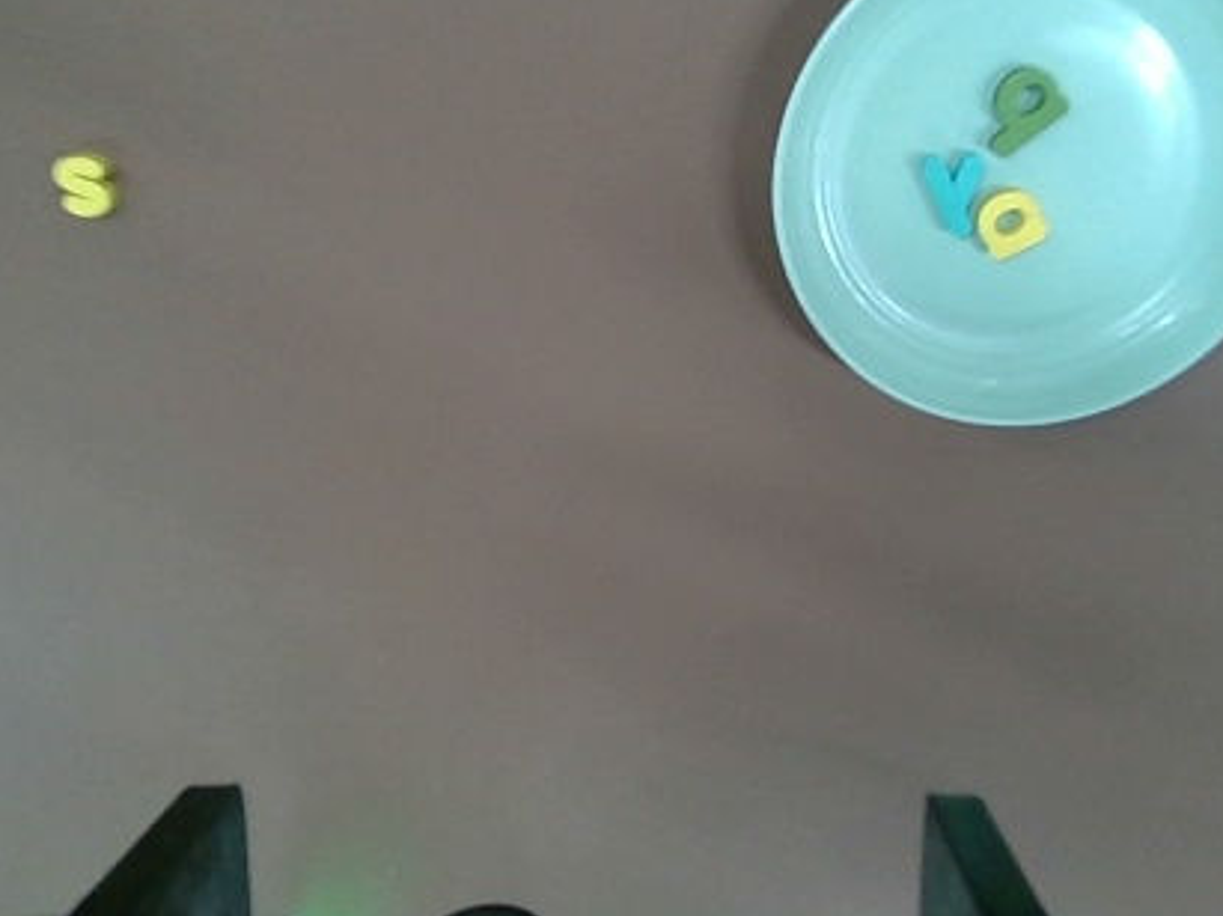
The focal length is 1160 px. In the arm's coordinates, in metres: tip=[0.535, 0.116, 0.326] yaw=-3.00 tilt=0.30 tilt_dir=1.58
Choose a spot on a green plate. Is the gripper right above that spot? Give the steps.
Green plate: pixel (903, 319)
Where the gripper would land: (666, 222)
Gap right in the image ≈ 0.097 m
Gap up in the image ≈ -0.038 m
Image right, in the arm's axes = (cos(yaw), sin(yaw)) = (cos(-3.00), sin(-3.00)) = (-0.990, -0.141)
Image up, in the arm's axes = (-sin(yaw), cos(yaw)) = (0.141, -0.990)
Move = gap right · image right + gap up · image up = 0.097 · (-0.990, -0.141) + (-0.038) · (0.141, -0.990) = (-0.101, 0.024) m
New position = tip + move = (0.535, 0.116) + (-0.101, 0.024) = (0.434, 0.140) m
Length of the move = √((-0.101)² + 0.024²) = 0.104 m
Lined up (within 0.02 m)? 0.104 ≥ 0.02, so no
